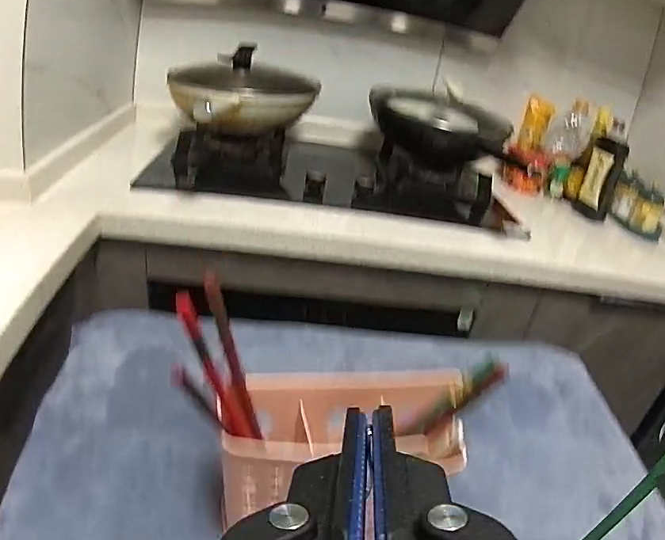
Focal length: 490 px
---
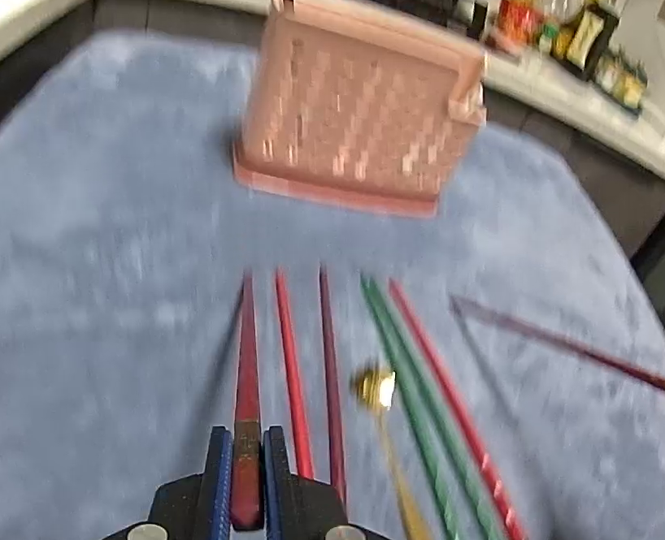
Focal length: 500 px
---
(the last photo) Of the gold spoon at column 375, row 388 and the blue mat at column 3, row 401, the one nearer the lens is the blue mat.
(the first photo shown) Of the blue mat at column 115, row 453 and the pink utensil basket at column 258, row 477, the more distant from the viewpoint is the blue mat.
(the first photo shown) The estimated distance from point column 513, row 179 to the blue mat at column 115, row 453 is 110.7 centimetres.
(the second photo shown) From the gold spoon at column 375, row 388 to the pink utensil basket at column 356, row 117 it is 19.7 centimetres.
